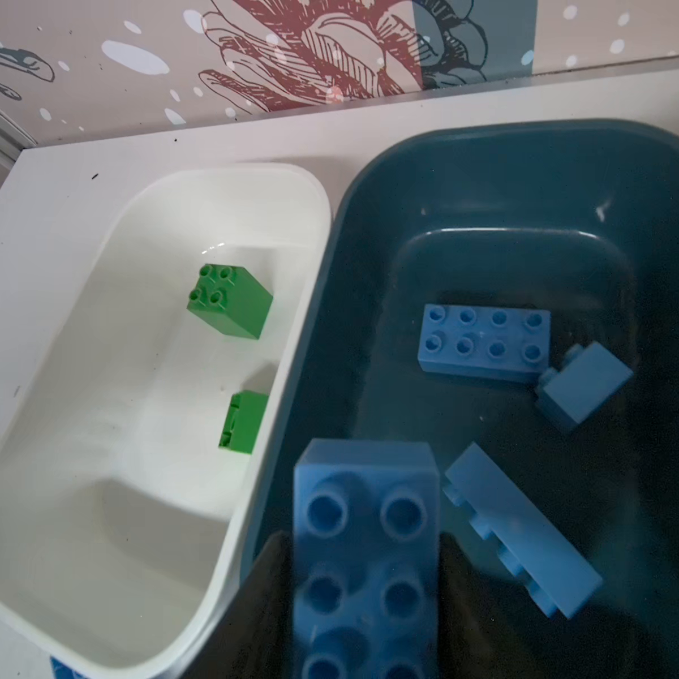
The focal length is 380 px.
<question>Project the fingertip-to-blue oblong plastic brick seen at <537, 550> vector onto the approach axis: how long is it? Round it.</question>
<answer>4 centimeters</answer>
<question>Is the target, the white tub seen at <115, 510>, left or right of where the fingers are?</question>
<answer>left</answer>
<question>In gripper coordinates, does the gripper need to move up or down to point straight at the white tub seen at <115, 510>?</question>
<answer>down</answer>
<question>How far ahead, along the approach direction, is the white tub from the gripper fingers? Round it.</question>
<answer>11 centimeters</answer>
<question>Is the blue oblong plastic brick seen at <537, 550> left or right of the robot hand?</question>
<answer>right</answer>
